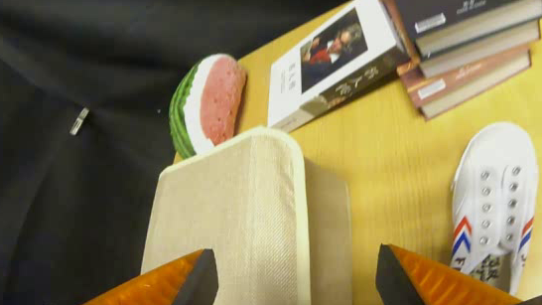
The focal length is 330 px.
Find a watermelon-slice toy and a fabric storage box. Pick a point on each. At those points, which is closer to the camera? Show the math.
Watermelon-slice toy: pixel (209, 103), depth ≈ 62.6 cm
Fabric storage box: pixel (259, 238), depth ≈ 26.2 cm
Compare the depths: 26.2 < 62.6
Answer: fabric storage box
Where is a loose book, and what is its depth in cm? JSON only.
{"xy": [335, 70], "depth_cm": 49.7}
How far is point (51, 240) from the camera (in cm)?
72.8
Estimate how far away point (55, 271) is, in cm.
68.0
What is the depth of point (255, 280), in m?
0.238
